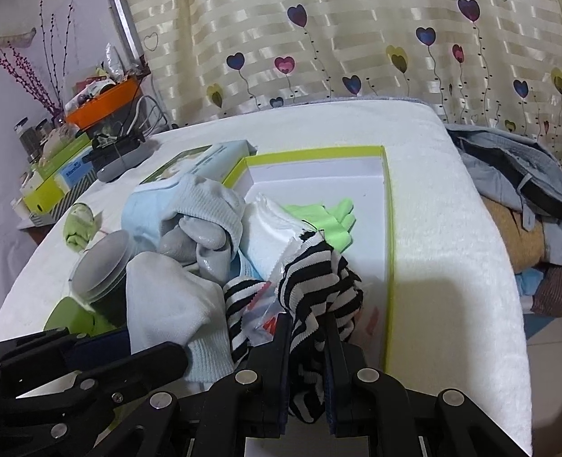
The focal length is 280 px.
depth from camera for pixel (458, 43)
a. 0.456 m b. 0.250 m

a

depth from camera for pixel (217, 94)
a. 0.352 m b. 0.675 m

b

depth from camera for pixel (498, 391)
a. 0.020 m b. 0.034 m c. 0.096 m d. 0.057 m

c

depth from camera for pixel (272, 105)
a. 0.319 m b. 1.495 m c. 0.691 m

c

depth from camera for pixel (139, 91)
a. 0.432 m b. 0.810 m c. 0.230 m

b

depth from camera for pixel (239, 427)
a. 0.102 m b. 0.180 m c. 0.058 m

c

